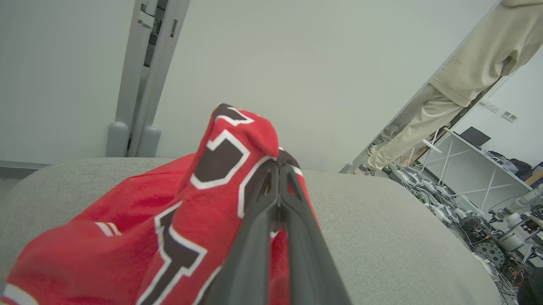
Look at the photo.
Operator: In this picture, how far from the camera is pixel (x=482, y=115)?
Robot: 2.77 m
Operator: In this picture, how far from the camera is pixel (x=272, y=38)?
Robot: 0.52 m
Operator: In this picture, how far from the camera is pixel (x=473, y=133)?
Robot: 2.80 m
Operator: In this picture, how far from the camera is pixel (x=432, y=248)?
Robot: 0.52 m
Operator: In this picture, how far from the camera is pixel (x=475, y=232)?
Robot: 1.78 m
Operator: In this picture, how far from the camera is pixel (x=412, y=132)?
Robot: 1.49 m
